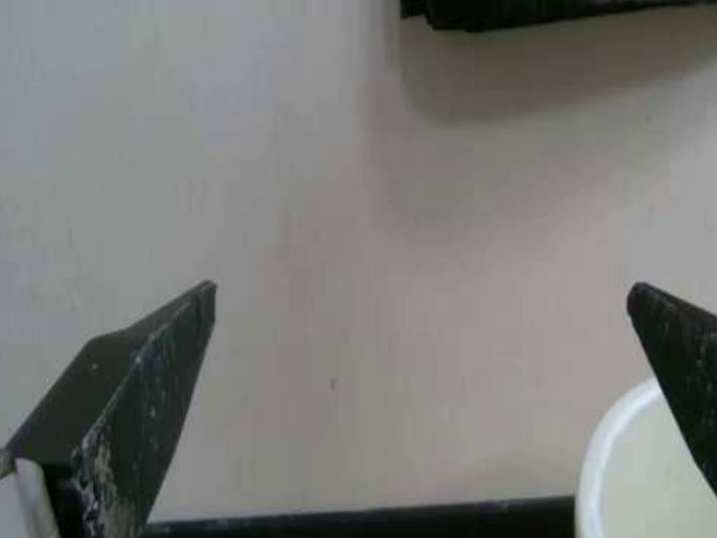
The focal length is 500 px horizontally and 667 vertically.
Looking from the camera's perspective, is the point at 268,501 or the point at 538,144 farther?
the point at 268,501

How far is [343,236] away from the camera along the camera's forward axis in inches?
16.88

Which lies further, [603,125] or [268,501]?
[268,501]

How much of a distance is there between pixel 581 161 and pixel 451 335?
0.523ft

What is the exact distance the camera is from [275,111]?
1.297ft

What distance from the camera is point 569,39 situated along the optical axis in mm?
383

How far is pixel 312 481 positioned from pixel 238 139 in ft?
0.88

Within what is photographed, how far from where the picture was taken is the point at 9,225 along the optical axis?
41.9 centimetres

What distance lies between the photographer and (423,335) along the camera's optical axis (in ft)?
1.51

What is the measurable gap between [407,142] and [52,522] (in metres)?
0.36

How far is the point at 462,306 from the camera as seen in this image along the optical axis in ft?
1.48

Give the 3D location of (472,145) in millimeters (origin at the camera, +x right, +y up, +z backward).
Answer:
(93, 75, -407)

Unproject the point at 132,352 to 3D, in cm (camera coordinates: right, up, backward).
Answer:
(-4.3, -1.2, -9.6)

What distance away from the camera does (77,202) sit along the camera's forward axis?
1.359 feet

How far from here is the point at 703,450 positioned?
0.311 ft

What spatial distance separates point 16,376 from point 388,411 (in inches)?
13.53

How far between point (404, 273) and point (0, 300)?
1.151ft

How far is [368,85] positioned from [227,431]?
281 millimetres

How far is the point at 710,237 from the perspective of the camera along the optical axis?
430 mm

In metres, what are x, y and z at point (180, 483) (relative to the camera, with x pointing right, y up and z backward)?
(-0.181, -0.164, -0.508)

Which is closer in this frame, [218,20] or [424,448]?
[218,20]
